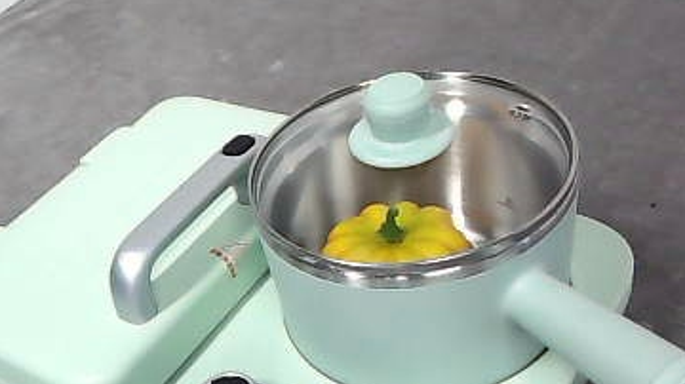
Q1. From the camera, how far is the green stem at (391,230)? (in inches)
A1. 17.3 in

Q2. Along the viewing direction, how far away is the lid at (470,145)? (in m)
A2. 0.437 m

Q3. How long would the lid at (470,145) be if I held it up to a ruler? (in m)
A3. 0.153 m

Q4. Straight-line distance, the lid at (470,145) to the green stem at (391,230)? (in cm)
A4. 5.9 cm

